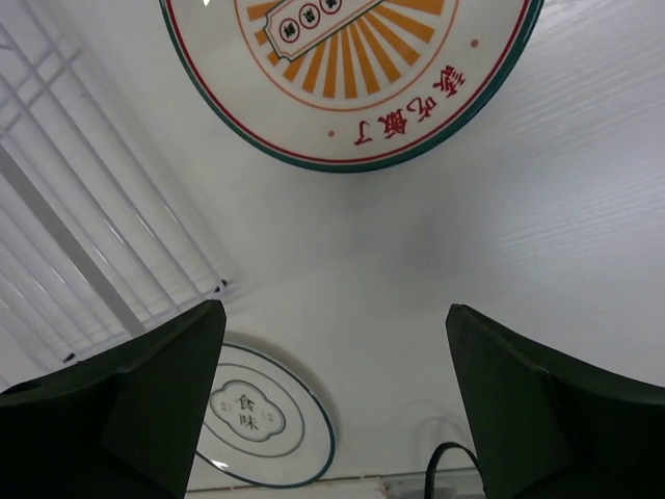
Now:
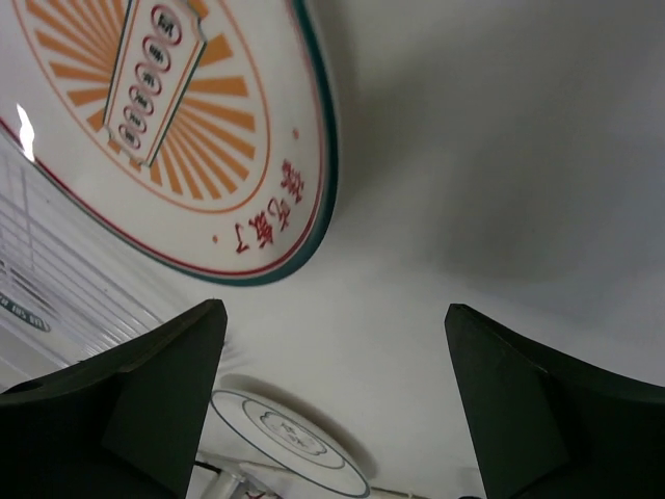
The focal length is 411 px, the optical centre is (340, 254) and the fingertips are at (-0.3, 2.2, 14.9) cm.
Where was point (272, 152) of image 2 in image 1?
[436, 59]
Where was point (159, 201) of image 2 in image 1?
[280, 94]
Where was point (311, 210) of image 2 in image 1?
[463, 103]
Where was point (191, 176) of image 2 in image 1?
[335, 75]
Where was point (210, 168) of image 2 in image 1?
[361, 70]
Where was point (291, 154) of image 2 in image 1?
[458, 60]
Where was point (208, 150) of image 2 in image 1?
[370, 52]
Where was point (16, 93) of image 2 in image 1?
out of view
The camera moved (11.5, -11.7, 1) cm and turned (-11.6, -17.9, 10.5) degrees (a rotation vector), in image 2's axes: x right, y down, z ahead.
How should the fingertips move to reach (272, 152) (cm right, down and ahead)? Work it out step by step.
Same point in image 1: (436, 59)
Lens distortion: small
Corrected for the turn = (436, 59) rotated by (11.6, 17.9, -10.5) degrees = (554, -125)
Disparity in x = 554 - 272 = 282 px
Pixels from centre = 554 - 340 = 214 px
Depth = (focal length · move right - pixels from centre · move ahead) / disparity = (411 · 11.5 - 214 · 1) / 282 = (4726.5 - 214) / 282 = 4512.5 / 282 = 16.0 cm
Right of the camera = (x - centre x) · depth / focal length = (272 - 340) · 16.0 / 411 = -2.6 cm
Down from the camera = (y - centre y) · depth / focal length = (152 - 254) · 16.0 / 411 = -4.0 cm
Offset = (right, down, depth) - fingertips = (-2.6, -4.0, 16.0) - (-0.3, 2.2, 14.9) = (-2.3, -6.2, 1.1) cm
If I closed now, would that point be between the fingertips? no
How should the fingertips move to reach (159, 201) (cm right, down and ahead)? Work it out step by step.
Same point in image 1: (280, 94)
Lens distortion: small
Corrected for the turn = (280, 94) rotated by (11.6, 17.9, -10.5) degrees = (370, -6)
Disparity in x = 370 - 159 = 211 px
Pixels from centre = 370 - 340 = 30 px
Depth = (focal length · move right - pixels from centre · move ahead) / disparity = (411 · 11.5 - 30 · 1) / 211 = (4726.5 - 30) / 211 = 4696.5 / 211 = 22.3 cm
Right of the camera = (x - centre x) · depth / focal length = (159 - 340) · 22.3 / 411 = -9.8 cm
Down from the camera = (y - centre y) · depth / focal length = (201 - 254) · 22.3 / 411 = -2.9 cm
Offset = (right, down, depth) - fingertips = (-9.8, -2.9, 22.3) - (-0.3, 2.2, 14.9) = (-9.5, -5.1, 7.4) cm
If I closed now, would that point be between the fingertips? no
